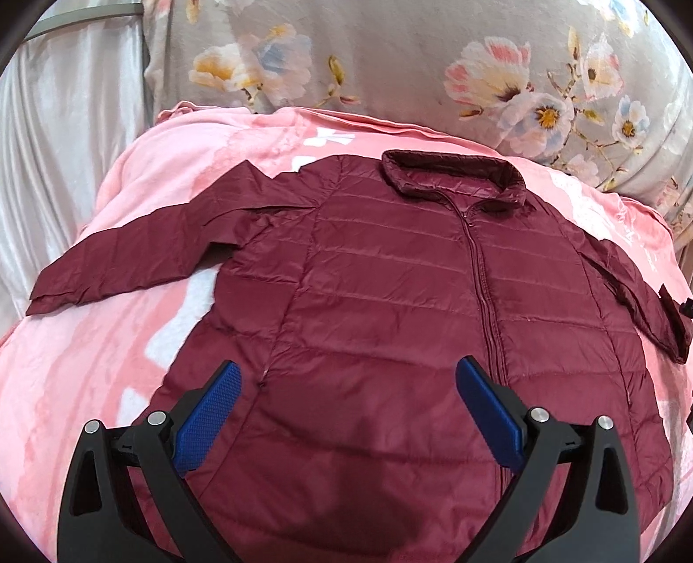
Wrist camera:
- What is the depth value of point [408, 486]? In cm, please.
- Looks like 11.7 cm.
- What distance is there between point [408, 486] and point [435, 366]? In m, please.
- Around 0.087 m.
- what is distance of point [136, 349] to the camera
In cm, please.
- Close to 18.8 cm.
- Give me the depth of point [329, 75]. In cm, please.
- It's about 44.2 cm away.
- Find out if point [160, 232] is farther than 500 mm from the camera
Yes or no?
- no
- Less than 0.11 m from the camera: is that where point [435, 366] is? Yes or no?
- no
